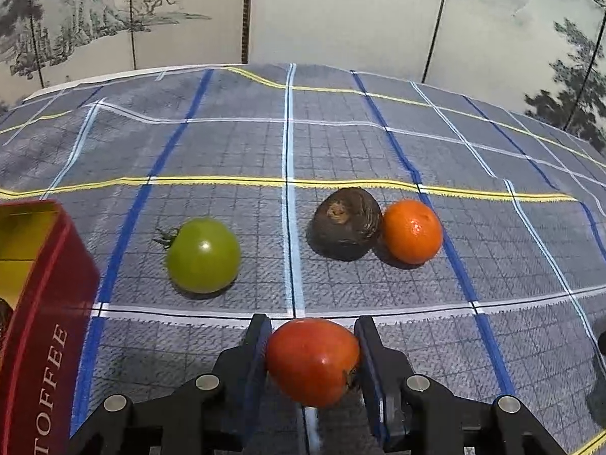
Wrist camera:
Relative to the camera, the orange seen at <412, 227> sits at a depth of 16.0 cm.
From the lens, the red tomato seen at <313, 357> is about 9.3 cm away.
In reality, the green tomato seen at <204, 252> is 3.4 cm wide.
